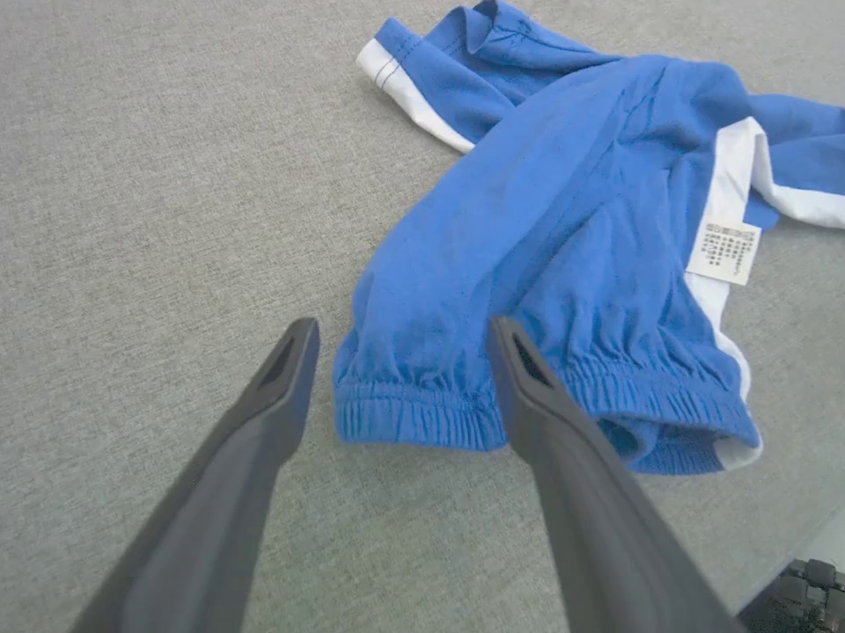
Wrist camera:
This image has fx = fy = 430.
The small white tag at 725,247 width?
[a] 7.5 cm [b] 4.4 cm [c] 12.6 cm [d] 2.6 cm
[d] 2.6 cm
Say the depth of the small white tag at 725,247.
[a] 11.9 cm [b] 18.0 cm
[b] 18.0 cm
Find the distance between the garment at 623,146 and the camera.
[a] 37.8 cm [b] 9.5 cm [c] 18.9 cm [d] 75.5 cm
[c] 18.9 cm
